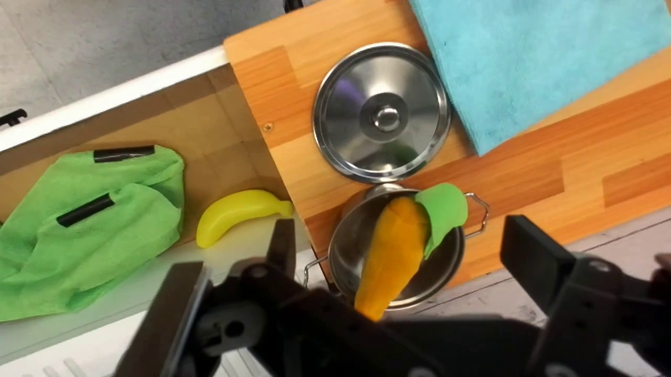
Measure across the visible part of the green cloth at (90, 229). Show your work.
Physical span ≈ 13.5 cm
Edges: (85, 151), (96, 300)
Span in pixels = √((96 − 85)² + (300 − 151)²) = 149 px
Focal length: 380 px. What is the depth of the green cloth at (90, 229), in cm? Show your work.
Depth = focal length × physical span ÷ span in pixels = 380 × 13.5 ÷ 149 = 34.4 cm
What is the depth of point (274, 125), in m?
0.263
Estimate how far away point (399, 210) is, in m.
0.255
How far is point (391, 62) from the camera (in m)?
0.253
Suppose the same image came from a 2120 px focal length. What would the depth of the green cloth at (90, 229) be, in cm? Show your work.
Depth = focal length × physical span ÷ span in pixels = 2120 × 13.5 ÷ 149 = 192.1 cm
